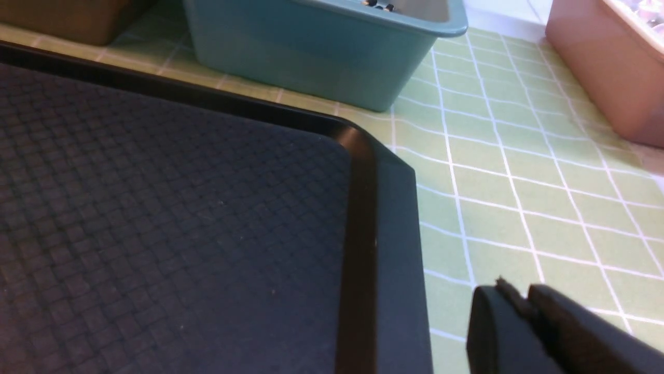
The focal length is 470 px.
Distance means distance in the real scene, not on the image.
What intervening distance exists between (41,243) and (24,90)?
13.6cm

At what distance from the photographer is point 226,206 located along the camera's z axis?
10.49 inches

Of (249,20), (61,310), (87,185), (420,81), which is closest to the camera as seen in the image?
(61,310)

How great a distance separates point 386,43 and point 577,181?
0.600ft

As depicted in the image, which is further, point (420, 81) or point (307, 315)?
point (420, 81)

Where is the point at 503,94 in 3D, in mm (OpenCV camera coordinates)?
(155, -96, 448)

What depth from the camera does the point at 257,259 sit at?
0.798 feet

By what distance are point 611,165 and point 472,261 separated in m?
0.192

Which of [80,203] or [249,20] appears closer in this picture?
[80,203]

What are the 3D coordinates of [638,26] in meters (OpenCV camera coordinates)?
(0.248, -0.141, 0.392)

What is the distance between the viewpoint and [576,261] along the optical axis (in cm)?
30.0

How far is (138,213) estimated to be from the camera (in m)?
0.251

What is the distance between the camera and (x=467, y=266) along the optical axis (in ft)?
0.914

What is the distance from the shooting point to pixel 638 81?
0.404 metres

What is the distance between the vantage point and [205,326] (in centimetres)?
21.1

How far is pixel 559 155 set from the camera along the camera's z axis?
387 mm

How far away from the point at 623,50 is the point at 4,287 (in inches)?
19.13

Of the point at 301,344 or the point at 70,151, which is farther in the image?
the point at 70,151

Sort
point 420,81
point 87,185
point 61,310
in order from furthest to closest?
point 420,81, point 87,185, point 61,310

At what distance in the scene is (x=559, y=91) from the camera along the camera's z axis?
474 millimetres

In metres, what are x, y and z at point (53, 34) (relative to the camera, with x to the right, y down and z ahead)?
(-0.216, -0.121, 0.354)

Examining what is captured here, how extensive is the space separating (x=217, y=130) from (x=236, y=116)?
2.1cm

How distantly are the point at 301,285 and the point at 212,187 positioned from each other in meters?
0.084
